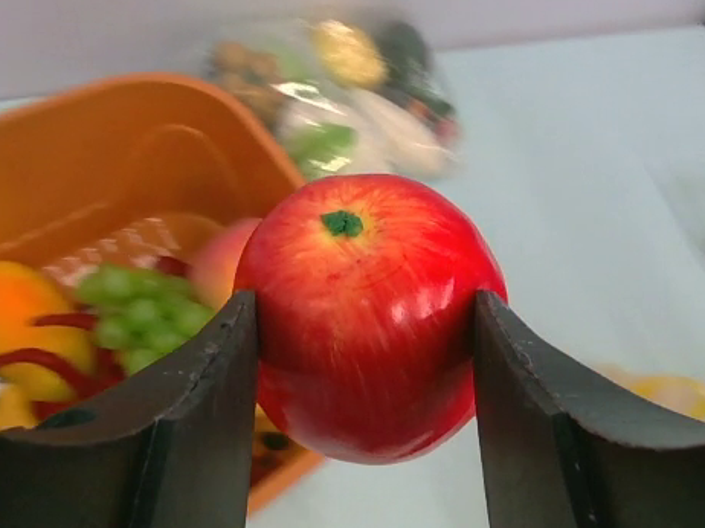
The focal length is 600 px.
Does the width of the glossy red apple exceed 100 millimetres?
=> No
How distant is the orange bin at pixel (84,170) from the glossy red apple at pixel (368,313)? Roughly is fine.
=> About 355 millimetres
